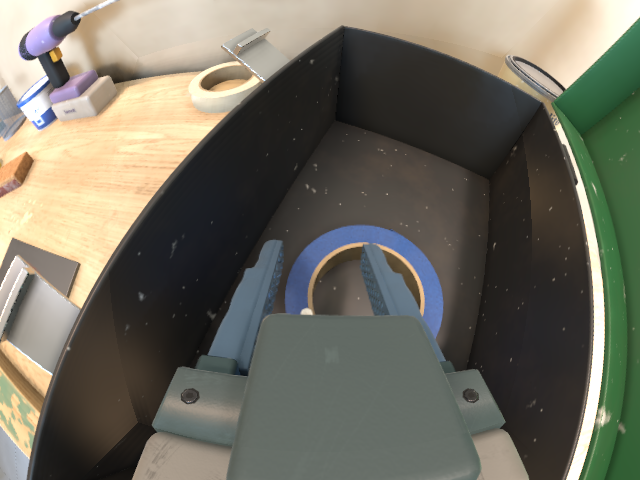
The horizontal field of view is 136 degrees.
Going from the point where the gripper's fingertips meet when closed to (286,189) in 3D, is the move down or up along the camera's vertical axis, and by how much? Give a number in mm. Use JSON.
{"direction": "up", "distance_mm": 55}

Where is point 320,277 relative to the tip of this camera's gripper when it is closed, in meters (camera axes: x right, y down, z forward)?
(-0.001, 0.020, 0.036)

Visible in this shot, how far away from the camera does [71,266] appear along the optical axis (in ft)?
0.647

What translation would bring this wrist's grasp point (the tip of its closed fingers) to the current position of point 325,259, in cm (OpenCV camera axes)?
(0.2, 0.5, 2.1)

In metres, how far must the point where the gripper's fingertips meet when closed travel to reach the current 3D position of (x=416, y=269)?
0.073

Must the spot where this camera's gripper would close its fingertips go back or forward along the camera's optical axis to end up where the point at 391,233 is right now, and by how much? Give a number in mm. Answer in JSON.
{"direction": "forward", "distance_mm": 33}

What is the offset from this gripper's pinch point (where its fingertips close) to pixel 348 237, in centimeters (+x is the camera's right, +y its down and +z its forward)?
(2.0, -1.1, 3.0)

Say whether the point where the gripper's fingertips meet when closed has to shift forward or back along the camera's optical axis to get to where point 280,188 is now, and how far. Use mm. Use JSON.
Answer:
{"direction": "forward", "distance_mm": 59}

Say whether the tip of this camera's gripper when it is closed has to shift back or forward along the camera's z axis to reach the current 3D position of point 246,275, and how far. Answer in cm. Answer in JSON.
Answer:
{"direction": "back", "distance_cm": 4.6}

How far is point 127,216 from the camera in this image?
0.765 ft

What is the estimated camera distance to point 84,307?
72mm

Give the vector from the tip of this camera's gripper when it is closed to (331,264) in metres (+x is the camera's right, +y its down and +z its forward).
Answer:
(0.007, 0.010, 0.036)

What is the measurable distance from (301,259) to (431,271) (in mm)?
96

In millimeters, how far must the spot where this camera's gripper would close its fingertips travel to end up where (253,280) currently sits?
60

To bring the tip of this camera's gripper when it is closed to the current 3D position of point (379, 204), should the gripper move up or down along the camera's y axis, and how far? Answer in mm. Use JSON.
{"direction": "up", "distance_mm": 42}

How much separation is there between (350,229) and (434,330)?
0.096 meters

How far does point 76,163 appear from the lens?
10.76 inches

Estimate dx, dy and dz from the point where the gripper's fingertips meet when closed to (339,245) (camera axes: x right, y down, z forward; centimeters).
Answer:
(1.3, -0.5, 2.6)

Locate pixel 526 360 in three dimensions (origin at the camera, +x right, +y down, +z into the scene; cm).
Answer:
(11.9, 7.0, 11.3)
